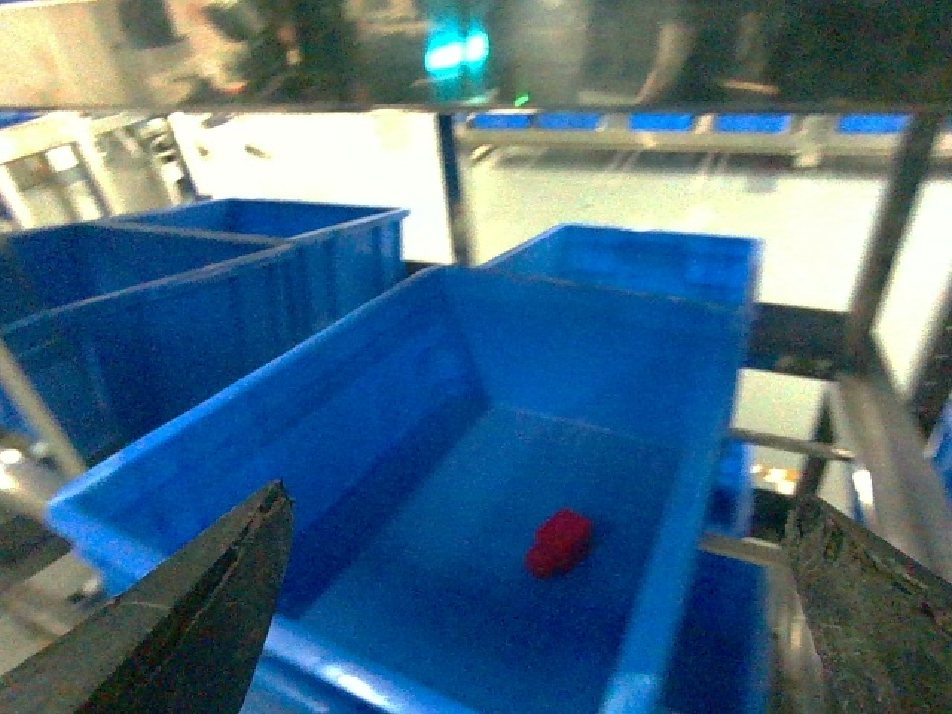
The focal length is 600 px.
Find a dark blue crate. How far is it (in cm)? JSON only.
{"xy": [481, 402], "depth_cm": 69.8}
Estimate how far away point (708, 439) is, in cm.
37.3
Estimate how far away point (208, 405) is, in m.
0.408
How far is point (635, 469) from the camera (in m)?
0.591
